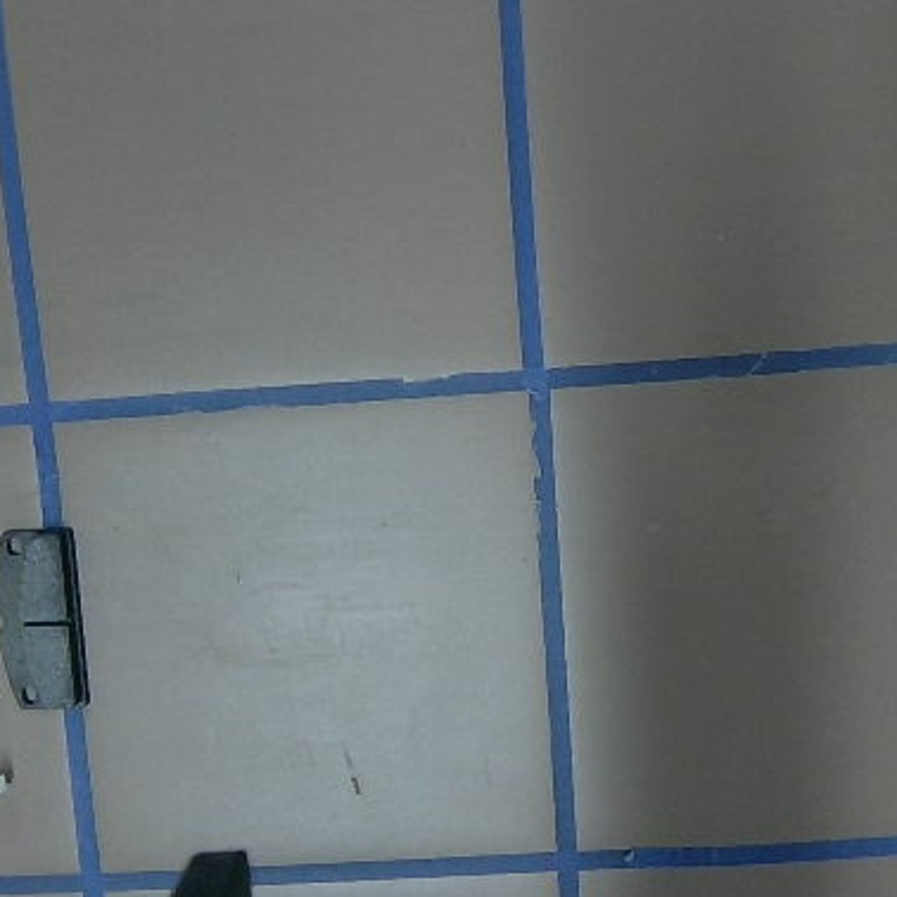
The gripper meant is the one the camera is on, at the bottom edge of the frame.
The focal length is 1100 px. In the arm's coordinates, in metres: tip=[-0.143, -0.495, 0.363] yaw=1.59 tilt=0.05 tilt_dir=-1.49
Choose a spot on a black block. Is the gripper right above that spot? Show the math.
Black block: pixel (43, 615)
Spot straight below the gripper: (558, 510)
Offset right in the picture ≈ -0.249 m
Offset up in the picture ≈ -0.050 m
Picture right, in the arm's axes = (cos(yaw), sin(yaw)) = (cos(1.59), sin(1.59)) = (-0.019, 1.000)
Picture up, in the arm's axes = (-sin(yaw), cos(yaw)) = (-1.000, -0.019)
Move = offset right × picture right + offset up × picture up = -0.249 × (-0.019, 1.000) + (-0.050) × (-1.000, -0.019) = (0.055, -0.248) m
Goal = tip + move = (-0.143, -0.495) + (0.055, -0.248) = (-0.088, -0.743) m
Length of the move = √(0.055² + (-0.248)²) = 0.254 m
Lined up (within 0.02 m)? 0.254 ≥ 0.02, so no
